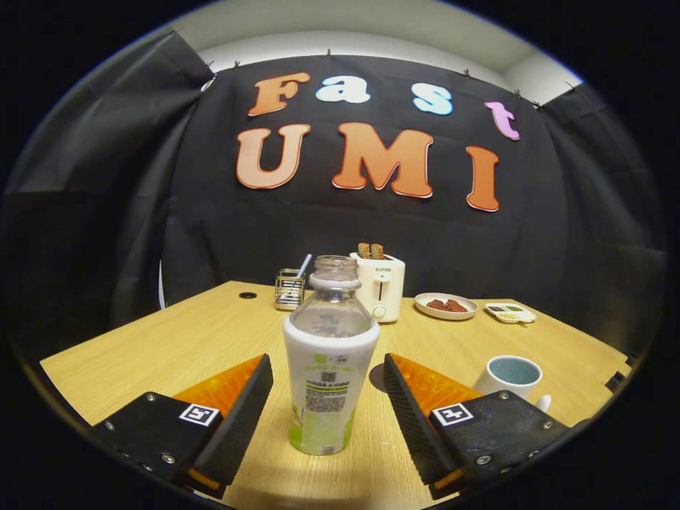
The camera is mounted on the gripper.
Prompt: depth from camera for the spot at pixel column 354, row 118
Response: About 27.8 in

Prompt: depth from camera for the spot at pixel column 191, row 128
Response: About 28.6 in

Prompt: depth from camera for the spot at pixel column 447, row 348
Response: About 14.2 in

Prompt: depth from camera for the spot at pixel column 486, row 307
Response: About 22.5 in

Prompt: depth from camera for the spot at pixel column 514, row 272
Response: About 29.1 in

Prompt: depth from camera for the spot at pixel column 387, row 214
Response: About 28.4 in

